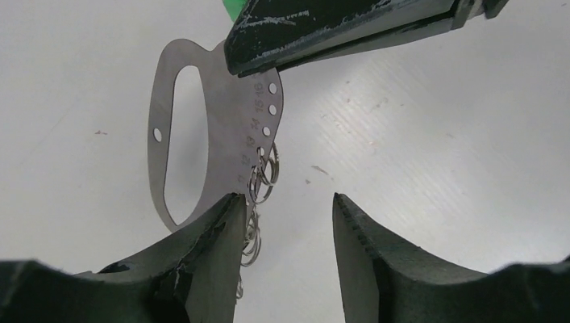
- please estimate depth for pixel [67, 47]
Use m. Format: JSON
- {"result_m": 0.332}
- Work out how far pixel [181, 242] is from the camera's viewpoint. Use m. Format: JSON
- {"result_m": 0.091}
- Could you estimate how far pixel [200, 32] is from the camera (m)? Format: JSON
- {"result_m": 0.325}
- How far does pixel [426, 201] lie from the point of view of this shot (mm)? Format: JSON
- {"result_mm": 332}
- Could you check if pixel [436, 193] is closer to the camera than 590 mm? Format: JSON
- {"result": true}
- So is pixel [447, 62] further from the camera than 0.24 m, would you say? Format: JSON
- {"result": true}
